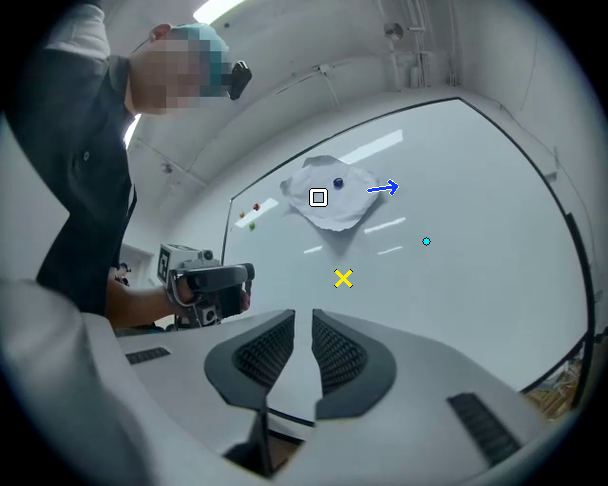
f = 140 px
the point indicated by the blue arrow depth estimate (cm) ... 31
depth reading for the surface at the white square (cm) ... 42
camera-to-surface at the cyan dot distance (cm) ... 25
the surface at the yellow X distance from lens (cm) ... 32
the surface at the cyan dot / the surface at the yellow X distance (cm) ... 20
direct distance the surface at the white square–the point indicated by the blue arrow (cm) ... 22
